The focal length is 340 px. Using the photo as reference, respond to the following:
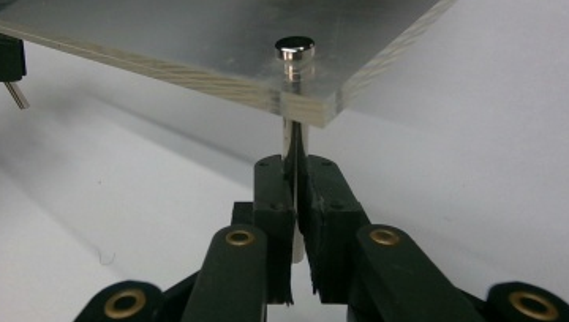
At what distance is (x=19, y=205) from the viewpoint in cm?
20.2

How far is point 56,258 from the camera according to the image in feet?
0.562

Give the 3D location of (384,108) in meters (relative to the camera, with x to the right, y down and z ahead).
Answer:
(0.054, -0.028, 0.188)

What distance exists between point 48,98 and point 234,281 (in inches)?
11.84

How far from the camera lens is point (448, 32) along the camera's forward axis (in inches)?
8.43

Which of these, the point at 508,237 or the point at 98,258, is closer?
the point at 508,237

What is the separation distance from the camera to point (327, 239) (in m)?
0.076

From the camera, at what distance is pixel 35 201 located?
202mm

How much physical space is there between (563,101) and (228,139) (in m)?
0.166

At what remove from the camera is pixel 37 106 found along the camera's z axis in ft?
0.896

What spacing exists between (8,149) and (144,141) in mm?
120

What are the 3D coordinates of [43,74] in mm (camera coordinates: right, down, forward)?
(-227, -81, 308)

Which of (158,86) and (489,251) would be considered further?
(158,86)

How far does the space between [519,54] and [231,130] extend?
16.2 cm

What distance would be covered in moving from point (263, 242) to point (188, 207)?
0.376 feet

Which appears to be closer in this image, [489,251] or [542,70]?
[489,251]

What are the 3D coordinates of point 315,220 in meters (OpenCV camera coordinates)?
(0.007, 0.014, 0.080)

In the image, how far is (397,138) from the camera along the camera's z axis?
0.573ft

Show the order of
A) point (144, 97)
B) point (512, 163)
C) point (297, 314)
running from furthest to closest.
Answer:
point (144, 97)
point (512, 163)
point (297, 314)

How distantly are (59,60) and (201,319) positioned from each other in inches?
14.13

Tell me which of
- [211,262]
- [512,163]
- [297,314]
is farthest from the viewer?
[512,163]

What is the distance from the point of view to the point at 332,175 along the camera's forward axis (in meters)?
0.091

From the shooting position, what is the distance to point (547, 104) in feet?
0.550
